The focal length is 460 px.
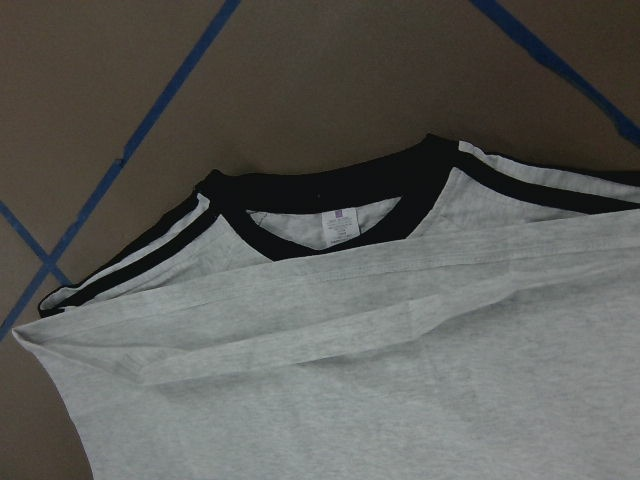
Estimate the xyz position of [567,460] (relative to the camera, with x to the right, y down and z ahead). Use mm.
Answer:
(161, 145, 301)

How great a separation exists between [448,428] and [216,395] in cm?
18.1

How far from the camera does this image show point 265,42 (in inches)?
13.25

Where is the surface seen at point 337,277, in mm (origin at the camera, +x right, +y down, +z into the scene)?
(12, 28, 336)

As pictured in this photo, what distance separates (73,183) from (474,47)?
1.117ft

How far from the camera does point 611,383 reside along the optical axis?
0.957ft

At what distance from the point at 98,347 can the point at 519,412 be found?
1.116ft

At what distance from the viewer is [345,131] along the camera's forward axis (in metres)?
0.326

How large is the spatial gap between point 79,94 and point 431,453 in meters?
0.399

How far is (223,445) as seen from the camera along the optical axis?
0.377 m

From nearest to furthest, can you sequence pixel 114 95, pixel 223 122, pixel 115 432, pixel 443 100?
pixel 443 100 < pixel 223 122 < pixel 114 95 < pixel 115 432

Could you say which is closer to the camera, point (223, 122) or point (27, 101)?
point (223, 122)

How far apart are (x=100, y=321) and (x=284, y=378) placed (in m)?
0.174

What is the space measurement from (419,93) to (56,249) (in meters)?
0.341

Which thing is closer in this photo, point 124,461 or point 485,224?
point 485,224

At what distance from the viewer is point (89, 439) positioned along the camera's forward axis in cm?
41.4

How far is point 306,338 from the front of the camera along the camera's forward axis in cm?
34.5

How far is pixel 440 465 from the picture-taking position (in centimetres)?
32.8

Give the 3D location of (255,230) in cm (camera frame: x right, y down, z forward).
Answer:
(-5.0, -0.6, 35.4)

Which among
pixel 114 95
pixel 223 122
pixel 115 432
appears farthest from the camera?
pixel 115 432

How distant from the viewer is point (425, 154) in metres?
0.309

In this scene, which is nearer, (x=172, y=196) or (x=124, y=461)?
(x=172, y=196)

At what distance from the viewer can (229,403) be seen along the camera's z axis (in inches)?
14.57
